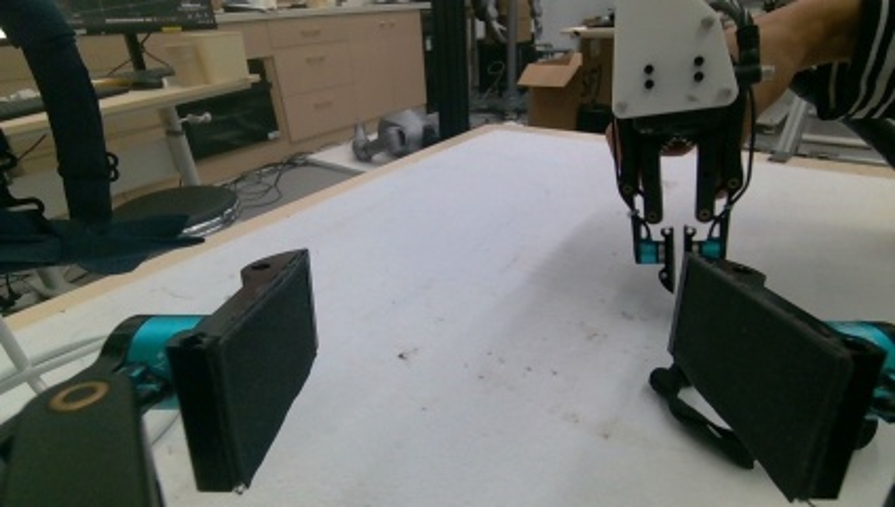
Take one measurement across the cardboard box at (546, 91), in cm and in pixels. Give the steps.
Actual span ~ 24.8 cm
Edges: (528, 91), (579, 91)
Span in pixels = 579 - 528 = 51 px
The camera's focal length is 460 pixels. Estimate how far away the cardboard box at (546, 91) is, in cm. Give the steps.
Distance from the camera = focal length * actual span / span in pixels = 460 * 24.8 / 51 = 223.7 cm
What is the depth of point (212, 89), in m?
1.44
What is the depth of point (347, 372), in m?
0.27
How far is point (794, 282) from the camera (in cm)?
32.0
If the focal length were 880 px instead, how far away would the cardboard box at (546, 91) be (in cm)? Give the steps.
Distance from the camera = focal length * actual span / span in pixels = 880 * 24.8 / 51 = 427.9 cm
